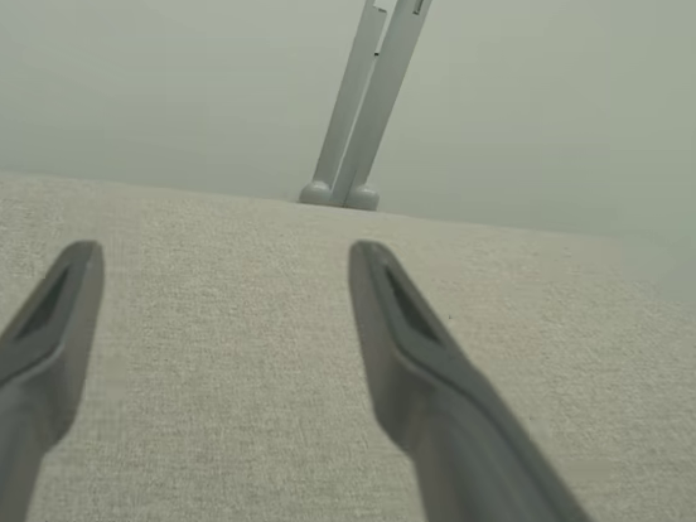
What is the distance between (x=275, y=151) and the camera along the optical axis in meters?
0.769

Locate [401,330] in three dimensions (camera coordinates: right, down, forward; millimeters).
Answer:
(7, 9, 88)

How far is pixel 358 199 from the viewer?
854 mm

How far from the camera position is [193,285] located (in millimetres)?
327

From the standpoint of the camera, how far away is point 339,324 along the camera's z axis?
1.107 feet

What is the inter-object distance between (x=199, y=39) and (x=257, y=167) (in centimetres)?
17.8

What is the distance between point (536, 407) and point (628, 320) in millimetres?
146

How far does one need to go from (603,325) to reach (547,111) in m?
0.496

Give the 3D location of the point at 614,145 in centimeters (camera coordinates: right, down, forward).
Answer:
(34.8, -15.6, 90.6)

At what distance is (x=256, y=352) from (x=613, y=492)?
167mm

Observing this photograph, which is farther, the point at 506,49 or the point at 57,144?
the point at 506,49

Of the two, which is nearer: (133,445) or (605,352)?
(133,445)

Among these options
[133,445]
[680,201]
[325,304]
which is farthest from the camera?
[680,201]

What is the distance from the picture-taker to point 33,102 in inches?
24.89

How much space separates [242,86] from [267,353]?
485 mm

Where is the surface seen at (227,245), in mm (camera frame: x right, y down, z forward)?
(-74, -10, 378)

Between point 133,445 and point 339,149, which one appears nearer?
point 133,445

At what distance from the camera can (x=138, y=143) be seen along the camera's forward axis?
2.297ft

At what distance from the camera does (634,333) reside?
1.415 feet

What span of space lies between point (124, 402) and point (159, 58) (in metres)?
0.513

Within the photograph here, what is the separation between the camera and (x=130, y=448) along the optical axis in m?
0.231

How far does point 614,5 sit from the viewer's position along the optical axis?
79.4 cm

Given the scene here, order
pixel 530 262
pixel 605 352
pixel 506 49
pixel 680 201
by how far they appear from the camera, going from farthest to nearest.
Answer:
pixel 680 201
pixel 506 49
pixel 530 262
pixel 605 352
